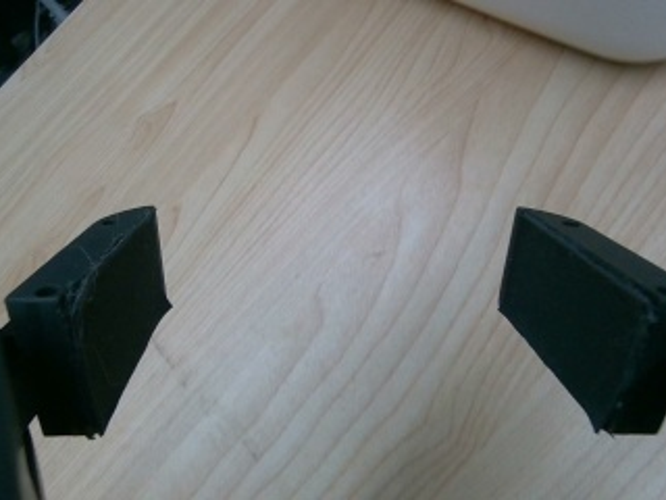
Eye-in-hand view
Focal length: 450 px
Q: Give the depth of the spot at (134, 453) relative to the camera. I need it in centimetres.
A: ~19.3 centimetres
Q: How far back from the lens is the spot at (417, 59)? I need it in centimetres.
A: ~22.6 centimetres
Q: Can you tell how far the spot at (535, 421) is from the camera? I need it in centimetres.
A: ~15.6 centimetres
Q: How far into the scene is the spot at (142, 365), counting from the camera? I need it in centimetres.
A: ~20.7 centimetres
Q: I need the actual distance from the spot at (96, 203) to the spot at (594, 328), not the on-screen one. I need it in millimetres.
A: ~260 millimetres
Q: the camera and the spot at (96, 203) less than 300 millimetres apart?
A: Yes
